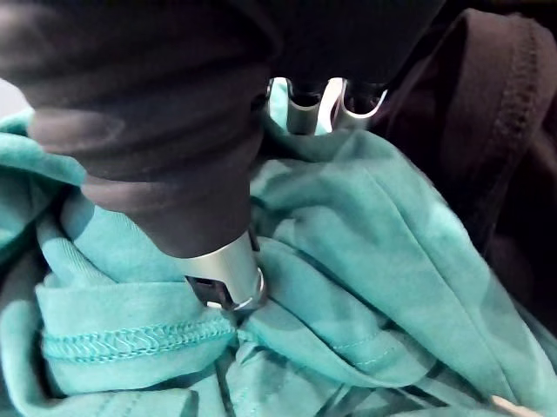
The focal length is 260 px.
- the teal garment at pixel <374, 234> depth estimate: 85 millimeters.
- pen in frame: 0.
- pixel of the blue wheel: No blue wheel visible.
